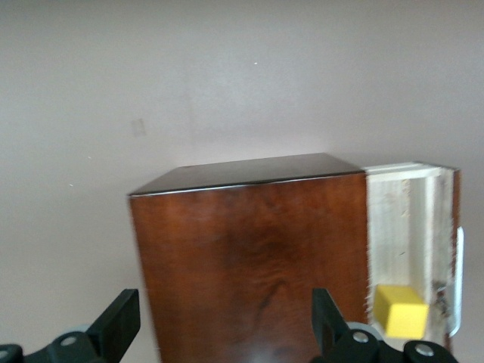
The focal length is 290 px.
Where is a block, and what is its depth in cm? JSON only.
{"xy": [401, 310], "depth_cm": 37.1}
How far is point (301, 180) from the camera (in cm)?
30.6
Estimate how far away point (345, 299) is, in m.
0.33
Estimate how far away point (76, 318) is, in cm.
58.6
